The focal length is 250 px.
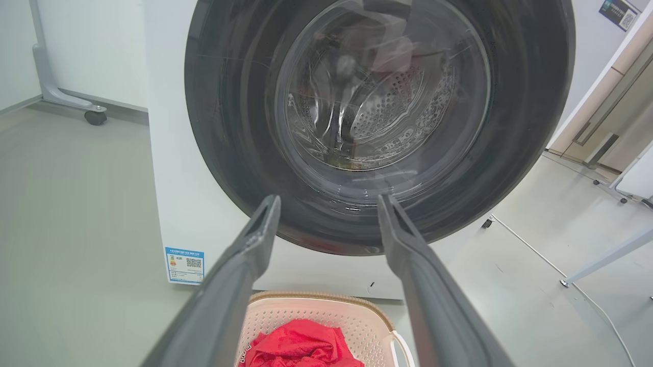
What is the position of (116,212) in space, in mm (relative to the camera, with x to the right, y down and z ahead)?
(-556, 47, 641)

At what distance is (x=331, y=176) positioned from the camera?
0.41 metres

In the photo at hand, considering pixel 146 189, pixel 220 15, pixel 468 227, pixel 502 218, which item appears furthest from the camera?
pixel 502 218

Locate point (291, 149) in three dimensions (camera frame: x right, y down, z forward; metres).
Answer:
(-0.054, -0.069, 0.376)

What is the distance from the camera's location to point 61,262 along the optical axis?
1.630 ft

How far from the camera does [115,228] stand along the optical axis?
60.6 cm

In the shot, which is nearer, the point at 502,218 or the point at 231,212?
the point at 231,212

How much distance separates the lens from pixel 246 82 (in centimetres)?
29.3

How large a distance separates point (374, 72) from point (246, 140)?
198mm

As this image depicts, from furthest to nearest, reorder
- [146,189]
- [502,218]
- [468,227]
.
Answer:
[502,218], [146,189], [468,227]

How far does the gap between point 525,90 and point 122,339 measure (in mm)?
755

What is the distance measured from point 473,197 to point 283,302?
1.273ft

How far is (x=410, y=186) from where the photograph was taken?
43.2 centimetres

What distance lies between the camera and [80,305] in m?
0.45

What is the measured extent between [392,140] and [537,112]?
19.8 cm

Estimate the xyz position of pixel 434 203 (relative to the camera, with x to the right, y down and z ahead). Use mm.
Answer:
(184, 15, 429)

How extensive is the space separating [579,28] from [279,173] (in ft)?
1.39

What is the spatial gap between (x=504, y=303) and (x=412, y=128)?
816mm

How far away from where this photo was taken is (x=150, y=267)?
563 millimetres

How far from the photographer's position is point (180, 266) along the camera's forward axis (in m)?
0.50

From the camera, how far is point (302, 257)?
0.51 metres

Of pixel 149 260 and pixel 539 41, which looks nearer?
pixel 539 41

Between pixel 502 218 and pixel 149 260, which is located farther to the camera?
pixel 502 218
